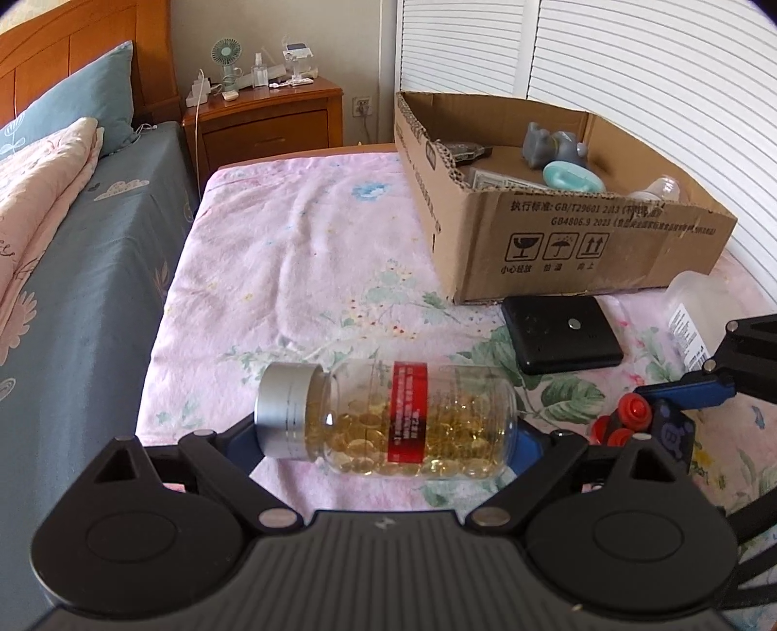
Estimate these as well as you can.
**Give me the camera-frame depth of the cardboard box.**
17.7 cm.

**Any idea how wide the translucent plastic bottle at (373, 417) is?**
3.9 cm.

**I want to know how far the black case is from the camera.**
18.2 cm.

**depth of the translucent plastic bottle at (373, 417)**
11.4 cm.

